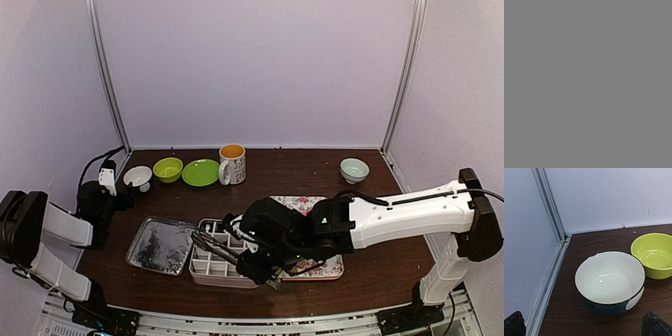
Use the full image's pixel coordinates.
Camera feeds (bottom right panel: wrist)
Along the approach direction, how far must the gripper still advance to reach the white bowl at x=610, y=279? 14.6 centimetres forward.
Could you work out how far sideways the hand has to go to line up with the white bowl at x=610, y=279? Close to 5.0 centimetres right.
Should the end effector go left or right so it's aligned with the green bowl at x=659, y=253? Right, no doubt.
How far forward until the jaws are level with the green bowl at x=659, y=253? 19.7 centimetres in the pointing direction.
